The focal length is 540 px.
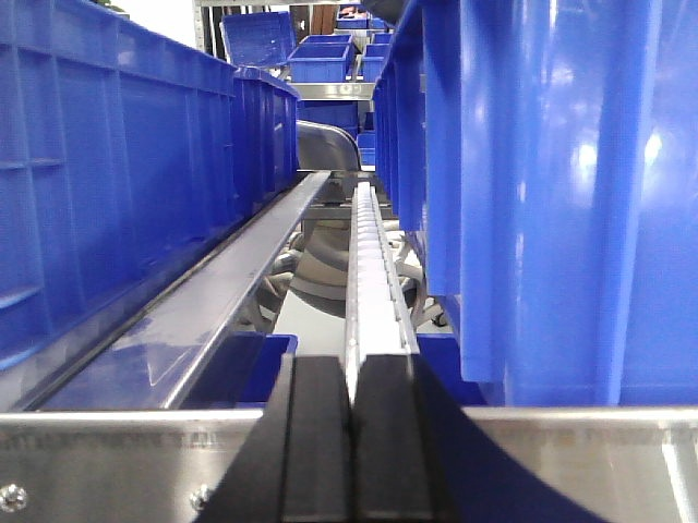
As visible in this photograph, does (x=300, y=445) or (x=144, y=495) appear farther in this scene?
(x=144, y=495)

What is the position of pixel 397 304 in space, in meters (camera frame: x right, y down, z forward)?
(0.030, 0.037, 0.318)

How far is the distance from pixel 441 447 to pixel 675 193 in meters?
0.14

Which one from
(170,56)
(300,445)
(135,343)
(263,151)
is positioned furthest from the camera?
(263,151)

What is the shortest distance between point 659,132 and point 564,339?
74 millimetres

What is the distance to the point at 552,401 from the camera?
0.639 ft

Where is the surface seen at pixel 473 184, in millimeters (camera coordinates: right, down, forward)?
(49, -22, 206)

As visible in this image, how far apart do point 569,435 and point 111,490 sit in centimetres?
15.8

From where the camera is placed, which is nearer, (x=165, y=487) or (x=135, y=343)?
(x=165, y=487)

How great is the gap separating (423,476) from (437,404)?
0.02 meters

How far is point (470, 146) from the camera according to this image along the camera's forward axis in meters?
0.20

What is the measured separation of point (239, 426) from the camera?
0.628 ft

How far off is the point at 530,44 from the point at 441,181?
117 mm

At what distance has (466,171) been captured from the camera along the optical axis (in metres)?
0.21

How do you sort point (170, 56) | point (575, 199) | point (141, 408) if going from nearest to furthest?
point (575, 199) → point (141, 408) → point (170, 56)

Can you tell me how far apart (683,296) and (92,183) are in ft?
0.91

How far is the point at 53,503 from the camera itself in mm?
184

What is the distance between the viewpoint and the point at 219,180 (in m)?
0.52

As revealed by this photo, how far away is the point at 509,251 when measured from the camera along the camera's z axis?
188 mm

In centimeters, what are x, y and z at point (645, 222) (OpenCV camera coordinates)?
(9.9, -0.6, 17.8)

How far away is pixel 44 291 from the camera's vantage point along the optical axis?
0.835ft

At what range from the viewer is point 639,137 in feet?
0.53

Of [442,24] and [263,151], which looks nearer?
[442,24]
